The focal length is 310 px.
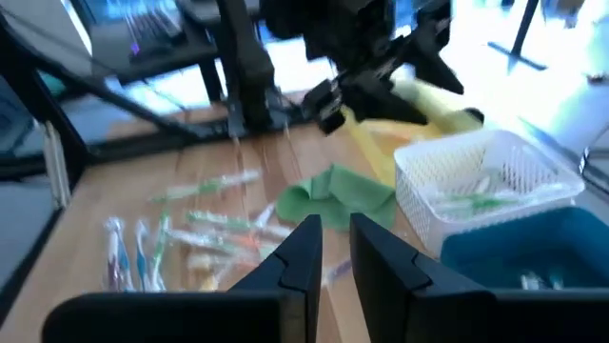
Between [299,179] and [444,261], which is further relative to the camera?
[299,179]

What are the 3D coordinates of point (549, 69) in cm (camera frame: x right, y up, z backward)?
(201.2, 85.9, -256.9)

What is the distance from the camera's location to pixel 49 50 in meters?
0.51

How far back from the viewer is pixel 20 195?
1.881ft

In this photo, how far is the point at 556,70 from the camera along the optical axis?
8.302 feet

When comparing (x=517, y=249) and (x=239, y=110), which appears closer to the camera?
(x=517, y=249)

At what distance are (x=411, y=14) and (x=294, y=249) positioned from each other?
12.35 inches

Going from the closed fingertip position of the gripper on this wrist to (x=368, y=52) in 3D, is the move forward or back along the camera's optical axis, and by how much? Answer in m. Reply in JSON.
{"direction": "forward", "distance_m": 0.199}

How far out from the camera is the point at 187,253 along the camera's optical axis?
1.434 ft

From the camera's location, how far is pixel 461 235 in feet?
1.14

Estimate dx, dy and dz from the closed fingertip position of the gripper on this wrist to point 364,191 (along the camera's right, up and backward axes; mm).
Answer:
(76, -13, -381)

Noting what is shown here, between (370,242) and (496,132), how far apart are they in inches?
18.49

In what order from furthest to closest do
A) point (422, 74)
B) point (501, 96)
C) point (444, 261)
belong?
1. point (501, 96)
2. point (444, 261)
3. point (422, 74)

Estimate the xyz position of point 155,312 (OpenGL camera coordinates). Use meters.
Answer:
(-0.018, -0.016, -0.035)

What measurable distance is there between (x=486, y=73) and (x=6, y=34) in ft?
9.76

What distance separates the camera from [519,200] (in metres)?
0.38

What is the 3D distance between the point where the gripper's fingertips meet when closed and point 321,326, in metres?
0.28

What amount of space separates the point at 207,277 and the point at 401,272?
393mm

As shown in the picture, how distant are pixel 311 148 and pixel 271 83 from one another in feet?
0.48

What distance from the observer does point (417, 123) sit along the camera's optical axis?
276 mm

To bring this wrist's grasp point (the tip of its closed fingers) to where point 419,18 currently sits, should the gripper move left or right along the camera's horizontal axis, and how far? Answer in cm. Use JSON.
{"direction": "right", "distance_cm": 9.7}

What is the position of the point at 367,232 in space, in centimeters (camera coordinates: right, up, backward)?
(1.6, -1.7, -8.6)

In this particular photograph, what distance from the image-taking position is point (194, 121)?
0.71 m

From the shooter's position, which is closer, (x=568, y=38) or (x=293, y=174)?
(x=293, y=174)

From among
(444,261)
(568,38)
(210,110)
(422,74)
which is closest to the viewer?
(422,74)

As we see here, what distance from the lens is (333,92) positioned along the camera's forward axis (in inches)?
11.53

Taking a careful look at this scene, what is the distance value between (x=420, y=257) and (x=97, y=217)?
0.58 metres
